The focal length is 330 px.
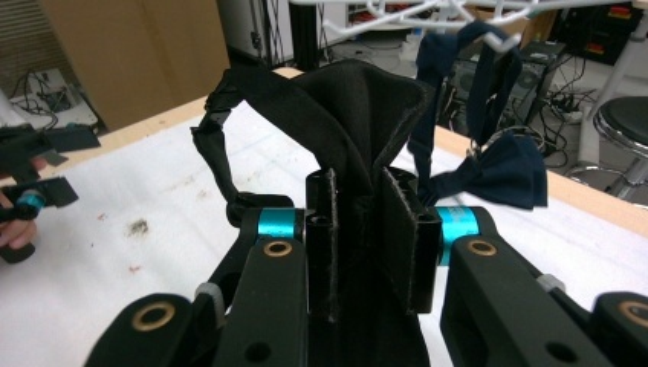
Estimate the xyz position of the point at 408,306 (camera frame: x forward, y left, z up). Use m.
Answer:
(0.083, -0.021, -0.031)

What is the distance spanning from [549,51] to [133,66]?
197.0cm

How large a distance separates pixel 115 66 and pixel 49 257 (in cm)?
157.4

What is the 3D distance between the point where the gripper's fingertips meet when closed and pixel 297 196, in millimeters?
262

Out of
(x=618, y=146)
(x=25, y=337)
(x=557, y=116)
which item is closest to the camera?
(x=25, y=337)

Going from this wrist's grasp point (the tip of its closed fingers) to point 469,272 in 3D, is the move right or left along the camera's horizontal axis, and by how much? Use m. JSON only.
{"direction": "right", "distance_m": 0.019}

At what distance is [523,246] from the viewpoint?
0.31 metres

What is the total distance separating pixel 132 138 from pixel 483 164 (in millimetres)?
499

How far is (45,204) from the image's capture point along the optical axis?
0.25 metres

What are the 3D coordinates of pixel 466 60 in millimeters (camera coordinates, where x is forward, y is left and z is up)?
(1415, -613, 524)

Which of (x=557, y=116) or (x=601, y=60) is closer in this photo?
(x=557, y=116)

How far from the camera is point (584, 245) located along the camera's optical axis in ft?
1.00

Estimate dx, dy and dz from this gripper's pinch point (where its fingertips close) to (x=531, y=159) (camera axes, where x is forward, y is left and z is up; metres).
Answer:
(0.094, -0.121, 0.021)

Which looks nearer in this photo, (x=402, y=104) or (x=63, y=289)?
(x=402, y=104)

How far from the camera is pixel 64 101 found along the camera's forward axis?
5.797 feet

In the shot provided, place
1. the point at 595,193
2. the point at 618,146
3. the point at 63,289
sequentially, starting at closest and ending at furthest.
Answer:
the point at 63,289, the point at 595,193, the point at 618,146

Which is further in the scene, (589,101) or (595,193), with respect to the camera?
(589,101)

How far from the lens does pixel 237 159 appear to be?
428mm

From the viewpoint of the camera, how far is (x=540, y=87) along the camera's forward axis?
1480mm

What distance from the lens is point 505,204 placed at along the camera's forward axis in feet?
0.69

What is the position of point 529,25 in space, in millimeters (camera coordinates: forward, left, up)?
(1995, -1246, 955)

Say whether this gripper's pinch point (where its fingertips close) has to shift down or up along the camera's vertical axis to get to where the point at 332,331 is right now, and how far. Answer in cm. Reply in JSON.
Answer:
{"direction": "down", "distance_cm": 3.2}

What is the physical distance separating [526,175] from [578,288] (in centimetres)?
14.4

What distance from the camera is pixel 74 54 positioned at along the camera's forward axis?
4.788 ft

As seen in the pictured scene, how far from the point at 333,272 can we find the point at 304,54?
1.47 meters

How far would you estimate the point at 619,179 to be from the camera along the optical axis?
1.06m

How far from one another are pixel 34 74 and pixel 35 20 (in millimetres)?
277
